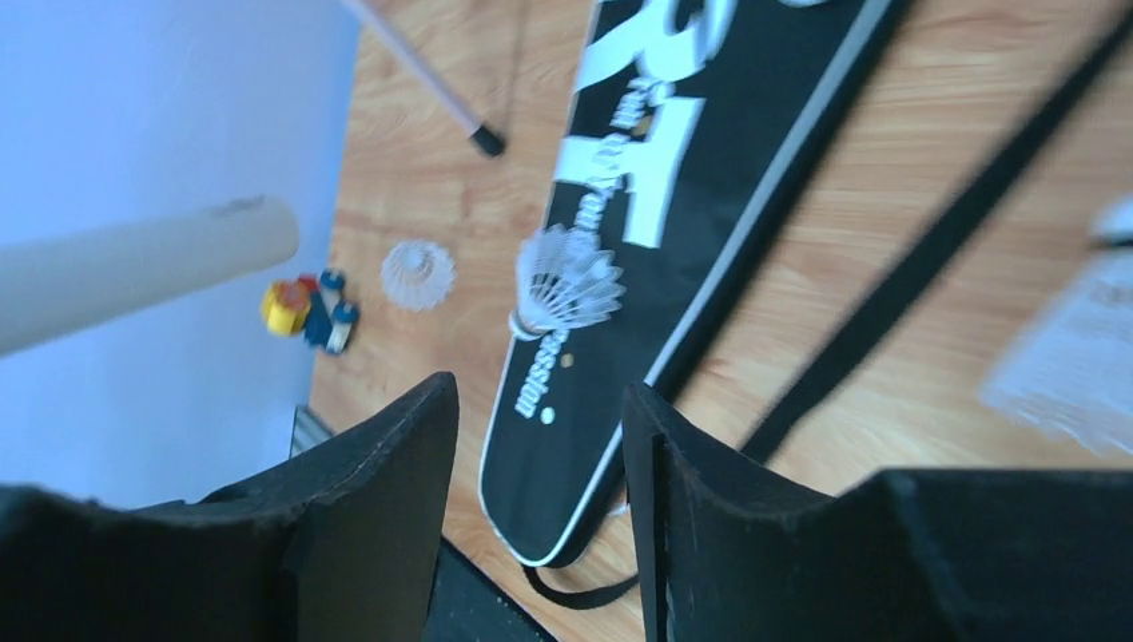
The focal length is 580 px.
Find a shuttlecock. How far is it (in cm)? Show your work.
Position in the image: (568, 290)
Opposite edges: (548, 229), (573, 328)
Size in the image = sqrt((573 - 548)**2 + (328 - 229)**2) = 102 px
Physical size ~ 5.9 cm
Depth = focal length * physical size / size in the image = 580 * 5.9 / 102 = 33.5 cm
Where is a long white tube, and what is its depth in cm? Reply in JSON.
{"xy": [84, 277], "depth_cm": 33.6}
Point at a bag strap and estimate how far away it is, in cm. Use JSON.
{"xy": [922, 264], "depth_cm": 22.9}
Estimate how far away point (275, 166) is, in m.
0.72
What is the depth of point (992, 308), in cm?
21.2
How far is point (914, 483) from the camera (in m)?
0.03
